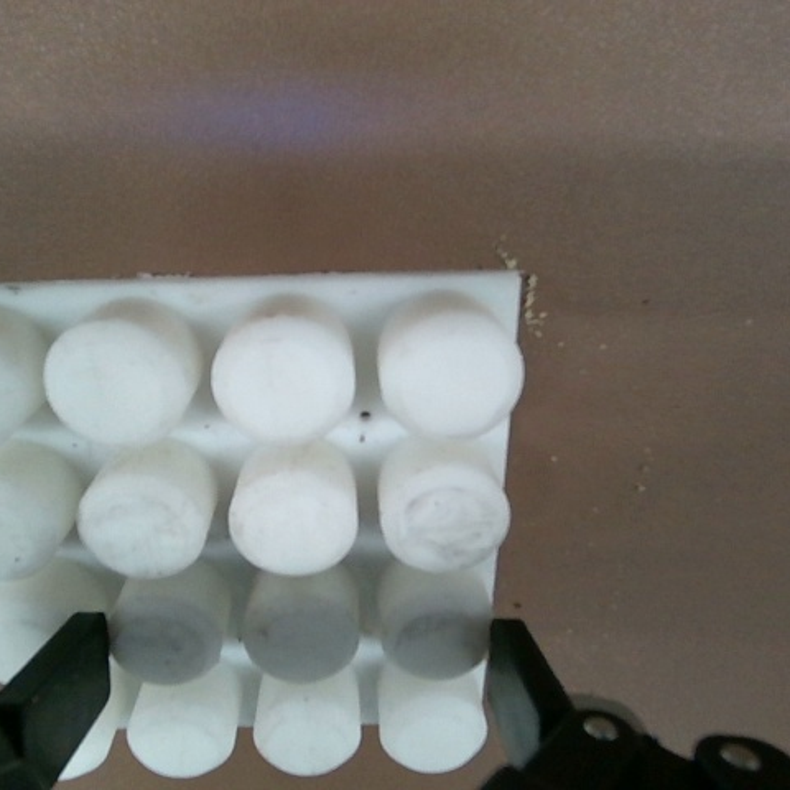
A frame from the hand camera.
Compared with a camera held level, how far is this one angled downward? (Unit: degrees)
66 deg.
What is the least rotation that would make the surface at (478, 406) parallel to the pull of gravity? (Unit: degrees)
87 deg.
